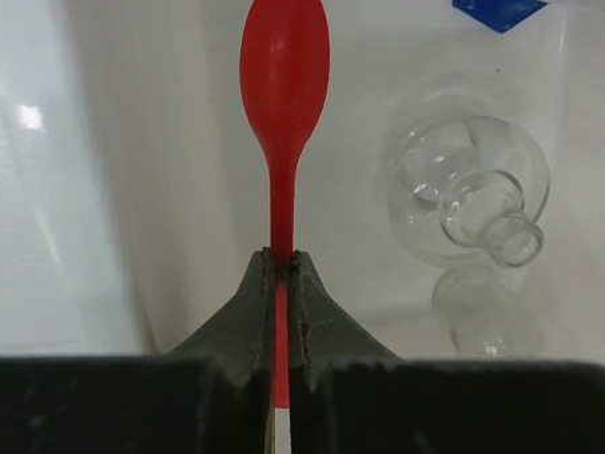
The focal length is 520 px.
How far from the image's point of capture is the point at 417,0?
243 millimetres

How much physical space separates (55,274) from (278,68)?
232 mm

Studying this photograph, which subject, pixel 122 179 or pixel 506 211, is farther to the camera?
pixel 122 179

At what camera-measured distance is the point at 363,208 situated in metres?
0.297

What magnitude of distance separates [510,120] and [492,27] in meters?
0.054

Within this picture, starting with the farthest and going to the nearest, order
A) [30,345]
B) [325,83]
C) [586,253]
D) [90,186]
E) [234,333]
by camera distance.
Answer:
[30,345] > [586,253] > [90,186] > [325,83] > [234,333]

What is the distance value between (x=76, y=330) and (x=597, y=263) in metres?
0.293

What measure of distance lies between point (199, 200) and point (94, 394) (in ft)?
0.816

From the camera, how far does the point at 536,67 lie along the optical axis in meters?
0.269

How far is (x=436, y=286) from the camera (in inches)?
13.05

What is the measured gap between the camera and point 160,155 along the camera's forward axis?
26.1 cm

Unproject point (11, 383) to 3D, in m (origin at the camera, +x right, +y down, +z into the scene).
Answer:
(-0.019, 0.010, 0.034)

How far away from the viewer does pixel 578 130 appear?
0.273 m

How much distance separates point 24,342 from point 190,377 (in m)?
0.317

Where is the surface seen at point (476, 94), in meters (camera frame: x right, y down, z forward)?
(0.091, -0.070, 0.271)

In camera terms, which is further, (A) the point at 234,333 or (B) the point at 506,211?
(B) the point at 506,211

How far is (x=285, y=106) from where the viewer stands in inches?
4.26

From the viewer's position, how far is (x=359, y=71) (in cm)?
25.7

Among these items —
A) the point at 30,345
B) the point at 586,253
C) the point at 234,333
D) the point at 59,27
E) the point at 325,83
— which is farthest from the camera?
the point at 30,345

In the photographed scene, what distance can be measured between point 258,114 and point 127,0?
0.497 feet

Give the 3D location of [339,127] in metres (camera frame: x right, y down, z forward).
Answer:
(0.019, -0.052, 0.270)

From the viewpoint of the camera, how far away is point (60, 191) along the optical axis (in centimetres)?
26.2

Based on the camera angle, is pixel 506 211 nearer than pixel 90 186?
Yes
